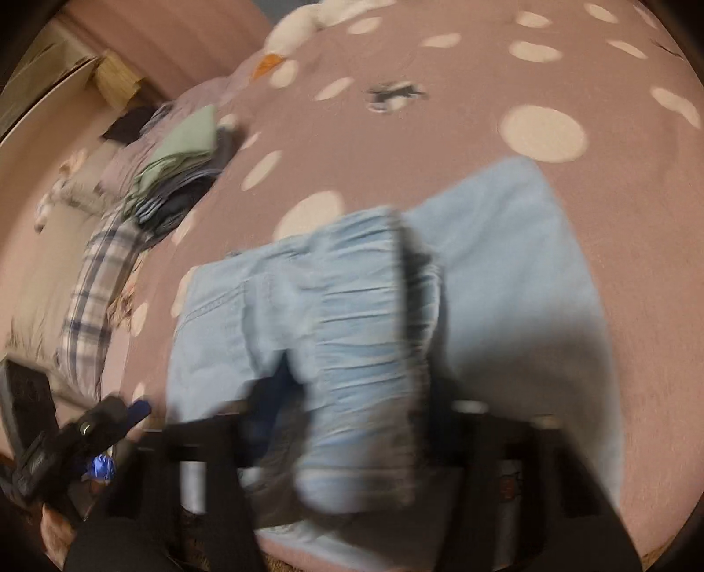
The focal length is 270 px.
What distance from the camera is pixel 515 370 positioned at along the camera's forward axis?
0.296 feet

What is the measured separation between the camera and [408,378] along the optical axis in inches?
3.54

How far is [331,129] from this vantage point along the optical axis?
0.900ft

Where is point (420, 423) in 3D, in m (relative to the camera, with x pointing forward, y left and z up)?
(0.082, -0.023, -0.047)

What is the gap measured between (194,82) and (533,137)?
5.474ft

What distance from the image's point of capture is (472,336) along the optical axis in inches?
4.16

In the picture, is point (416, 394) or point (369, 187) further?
point (369, 187)

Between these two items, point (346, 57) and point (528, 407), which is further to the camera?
point (346, 57)

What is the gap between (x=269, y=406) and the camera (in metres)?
0.08

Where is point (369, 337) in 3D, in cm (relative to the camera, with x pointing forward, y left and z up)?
(9.9, -0.6, -1.8)

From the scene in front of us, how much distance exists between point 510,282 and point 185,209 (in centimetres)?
51.7

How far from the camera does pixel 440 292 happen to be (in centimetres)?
11.8

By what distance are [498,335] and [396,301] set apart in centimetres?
4.7

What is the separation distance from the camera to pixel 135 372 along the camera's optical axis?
0.979ft

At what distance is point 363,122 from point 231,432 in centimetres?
28.4

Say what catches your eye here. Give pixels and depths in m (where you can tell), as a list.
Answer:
- pants [365, 335]: 0.100 m
- plaid cloth [96, 299]

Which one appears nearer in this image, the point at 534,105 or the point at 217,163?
the point at 534,105

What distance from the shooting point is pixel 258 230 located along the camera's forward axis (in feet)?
0.81
